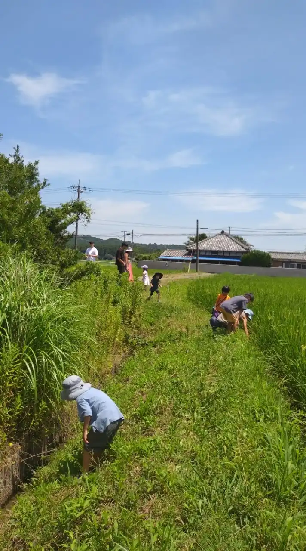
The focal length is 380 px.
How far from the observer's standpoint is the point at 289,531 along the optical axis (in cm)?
250

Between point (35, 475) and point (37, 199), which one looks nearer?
point (35, 475)

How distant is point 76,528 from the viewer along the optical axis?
268 cm

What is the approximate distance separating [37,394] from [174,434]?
1421 mm

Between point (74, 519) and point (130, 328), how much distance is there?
541 cm

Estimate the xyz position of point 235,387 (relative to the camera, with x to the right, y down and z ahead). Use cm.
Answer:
(101, 138, 464)

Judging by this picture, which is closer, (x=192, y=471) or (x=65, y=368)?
(x=192, y=471)

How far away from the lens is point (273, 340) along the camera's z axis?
21.3 ft

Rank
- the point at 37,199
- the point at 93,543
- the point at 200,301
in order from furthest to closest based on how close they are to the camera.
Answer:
the point at 200,301, the point at 37,199, the point at 93,543

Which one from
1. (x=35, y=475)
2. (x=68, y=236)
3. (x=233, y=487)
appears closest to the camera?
(x=233, y=487)

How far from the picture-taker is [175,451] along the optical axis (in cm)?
347

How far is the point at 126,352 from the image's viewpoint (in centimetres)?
709

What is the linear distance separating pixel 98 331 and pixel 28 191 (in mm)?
2556

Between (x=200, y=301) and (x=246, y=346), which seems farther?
(x=200, y=301)

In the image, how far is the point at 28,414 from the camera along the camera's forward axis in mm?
3756

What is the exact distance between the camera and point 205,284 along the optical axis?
51.1ft

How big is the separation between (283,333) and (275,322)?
838 mm

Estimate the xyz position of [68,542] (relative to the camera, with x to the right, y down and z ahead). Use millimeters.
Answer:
(-591, 1867, 2637)

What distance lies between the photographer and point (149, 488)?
2.97 meters

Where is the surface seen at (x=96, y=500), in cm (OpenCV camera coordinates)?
(-43, 171, 287)

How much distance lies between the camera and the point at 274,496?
292cm

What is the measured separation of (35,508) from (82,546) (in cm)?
82

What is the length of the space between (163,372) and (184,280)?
20.8m
